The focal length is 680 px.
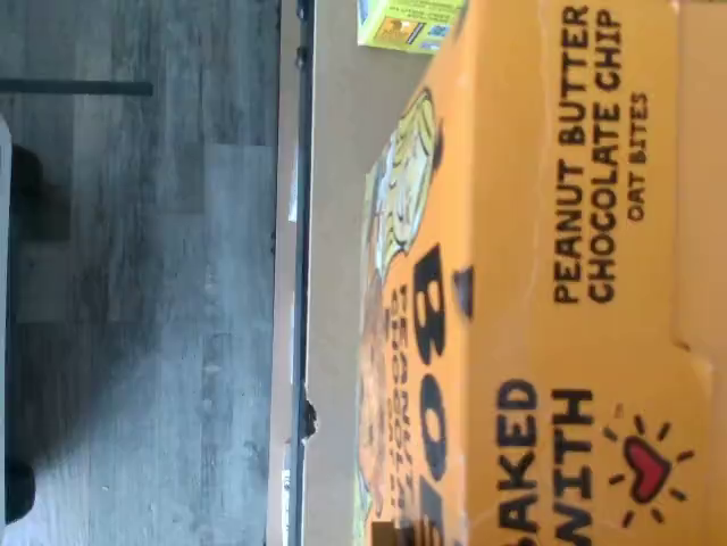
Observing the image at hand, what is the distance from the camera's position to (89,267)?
0.934 m

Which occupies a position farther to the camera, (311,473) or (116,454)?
(116,454)

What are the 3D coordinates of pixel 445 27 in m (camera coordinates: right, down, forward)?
(0.025, -0.090, 0.240)

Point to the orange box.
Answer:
(568, 296)

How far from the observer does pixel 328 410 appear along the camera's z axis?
0.252 metres

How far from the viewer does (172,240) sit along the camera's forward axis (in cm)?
95.4

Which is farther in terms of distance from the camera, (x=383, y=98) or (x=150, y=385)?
(x=150, y=385)

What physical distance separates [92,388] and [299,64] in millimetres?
764

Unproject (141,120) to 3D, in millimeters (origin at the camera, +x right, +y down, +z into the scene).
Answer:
(-322, -230, 957)

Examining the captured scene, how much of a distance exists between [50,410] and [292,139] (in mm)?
480

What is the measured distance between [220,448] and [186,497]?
7.7cm

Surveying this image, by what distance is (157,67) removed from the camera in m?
0.966

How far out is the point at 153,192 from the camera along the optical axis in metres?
0.954

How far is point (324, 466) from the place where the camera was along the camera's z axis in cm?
25.1

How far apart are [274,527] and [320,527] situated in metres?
0.669

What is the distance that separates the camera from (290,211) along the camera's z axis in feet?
2.902

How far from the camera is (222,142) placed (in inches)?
38.36
